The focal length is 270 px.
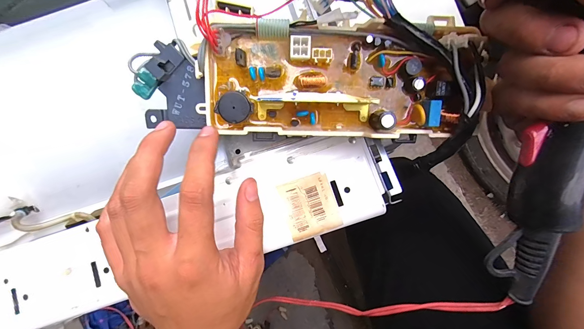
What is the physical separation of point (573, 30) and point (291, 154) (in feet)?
0.58

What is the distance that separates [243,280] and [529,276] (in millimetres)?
184

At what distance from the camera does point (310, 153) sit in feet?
0.77

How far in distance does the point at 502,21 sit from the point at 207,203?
7.47 inches

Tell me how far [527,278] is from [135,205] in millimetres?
243

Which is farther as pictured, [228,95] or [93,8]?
[93,8]

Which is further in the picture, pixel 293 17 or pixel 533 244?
pixel 293 17

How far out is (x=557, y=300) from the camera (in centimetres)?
23.4

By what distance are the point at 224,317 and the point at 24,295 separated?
18.2 centimetres

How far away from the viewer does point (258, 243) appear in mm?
196

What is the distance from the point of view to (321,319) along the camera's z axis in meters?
0.70

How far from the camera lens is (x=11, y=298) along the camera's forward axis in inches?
9.08

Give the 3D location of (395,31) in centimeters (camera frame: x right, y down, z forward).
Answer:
(6.9, -8.8, 18.2)

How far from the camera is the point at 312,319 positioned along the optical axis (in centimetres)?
69.9

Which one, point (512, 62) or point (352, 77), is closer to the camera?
point (512, 62)

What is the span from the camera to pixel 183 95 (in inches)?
8.14

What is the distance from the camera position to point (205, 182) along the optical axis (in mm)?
164

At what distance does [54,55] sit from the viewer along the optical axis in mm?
405

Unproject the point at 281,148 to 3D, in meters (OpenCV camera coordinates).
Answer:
(-0.009, -0.013, 0.238)

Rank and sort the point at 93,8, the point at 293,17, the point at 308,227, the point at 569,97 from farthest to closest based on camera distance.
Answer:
the point at 93,8
the point at 293,17
the point at 308,227
the point at 569,97

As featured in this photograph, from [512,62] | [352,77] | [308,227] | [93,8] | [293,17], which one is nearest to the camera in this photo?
[512,62]

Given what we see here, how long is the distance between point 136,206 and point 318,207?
132 millimetres

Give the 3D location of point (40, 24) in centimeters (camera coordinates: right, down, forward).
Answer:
(-35.8, -19.8, 39.1)
